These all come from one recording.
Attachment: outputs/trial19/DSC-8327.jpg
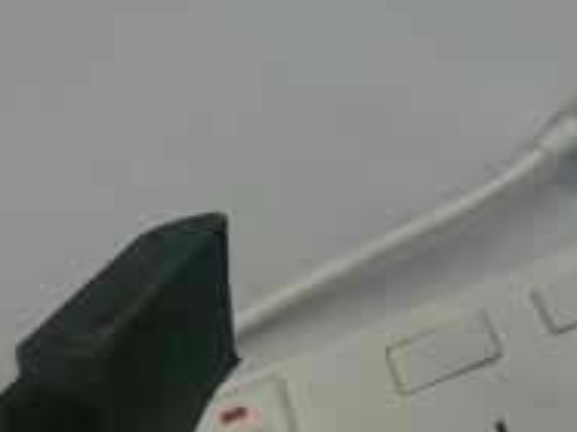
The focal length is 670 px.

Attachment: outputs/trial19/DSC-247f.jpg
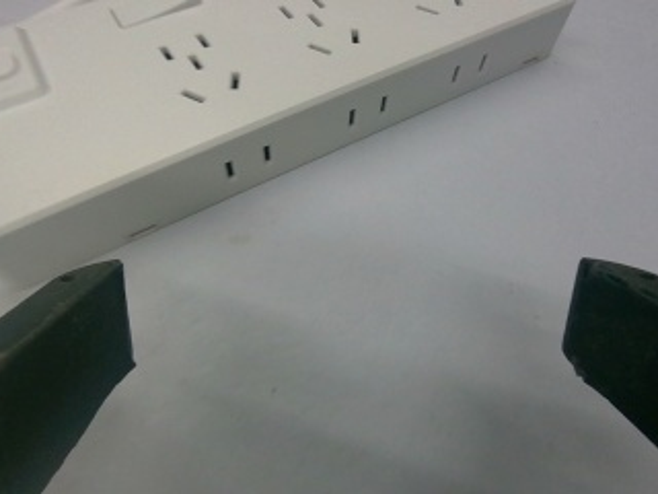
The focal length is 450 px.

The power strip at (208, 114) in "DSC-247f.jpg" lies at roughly 13 centimeters from the camera.
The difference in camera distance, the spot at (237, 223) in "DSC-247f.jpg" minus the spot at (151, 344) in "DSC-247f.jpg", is 2 centimeters.
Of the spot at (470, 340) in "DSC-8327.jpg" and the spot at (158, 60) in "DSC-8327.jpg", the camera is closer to the spot at (470, 340) in "DSC-8327.jpg".
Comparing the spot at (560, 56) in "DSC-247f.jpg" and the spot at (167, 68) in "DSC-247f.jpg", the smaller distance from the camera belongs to the spot at (167, 68) in "DSC-247f.jpg".
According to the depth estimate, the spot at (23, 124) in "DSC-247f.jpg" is 12 centimeters from the camera.
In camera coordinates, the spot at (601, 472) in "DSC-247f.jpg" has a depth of 11 centimeters.
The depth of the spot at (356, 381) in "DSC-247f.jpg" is 11 centimeters.
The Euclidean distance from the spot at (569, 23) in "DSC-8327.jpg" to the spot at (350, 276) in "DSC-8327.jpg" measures 13 centimeters.
